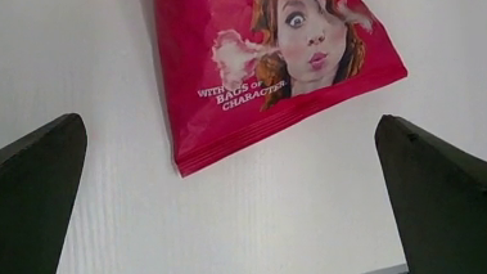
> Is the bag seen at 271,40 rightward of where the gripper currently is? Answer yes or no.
yes
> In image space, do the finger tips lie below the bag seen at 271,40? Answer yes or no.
yes
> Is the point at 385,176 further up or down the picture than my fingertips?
down
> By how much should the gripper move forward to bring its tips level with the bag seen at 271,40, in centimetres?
approximately 13.0 centimetres
